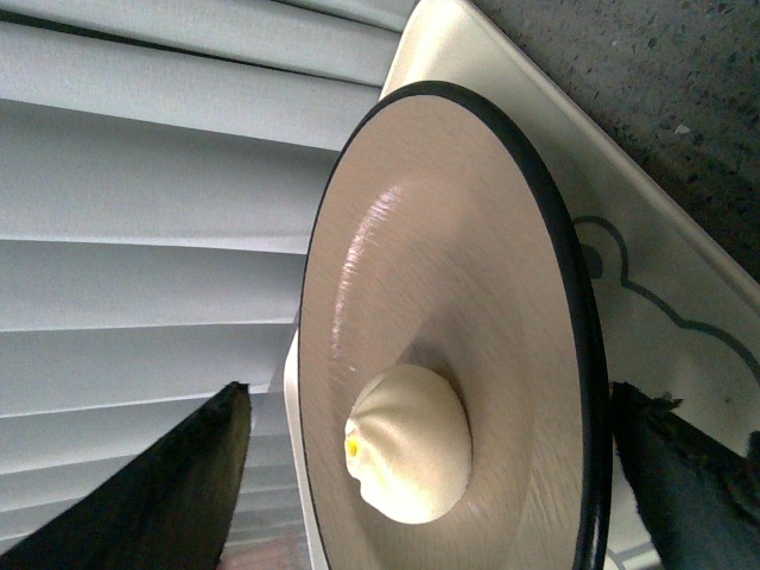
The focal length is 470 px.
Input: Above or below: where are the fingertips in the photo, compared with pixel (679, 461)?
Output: Above
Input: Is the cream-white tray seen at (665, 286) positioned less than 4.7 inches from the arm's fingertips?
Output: Yes
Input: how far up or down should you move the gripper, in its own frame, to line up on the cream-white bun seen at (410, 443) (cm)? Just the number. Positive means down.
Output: 5.6
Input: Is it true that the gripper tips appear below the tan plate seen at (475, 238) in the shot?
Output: Yes
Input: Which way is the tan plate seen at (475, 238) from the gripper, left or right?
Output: right
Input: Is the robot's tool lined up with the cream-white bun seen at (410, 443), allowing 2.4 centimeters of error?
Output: No
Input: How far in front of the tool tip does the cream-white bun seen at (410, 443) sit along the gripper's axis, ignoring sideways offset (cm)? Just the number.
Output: 3.8
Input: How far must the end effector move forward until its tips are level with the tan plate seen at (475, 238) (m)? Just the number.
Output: 0.077
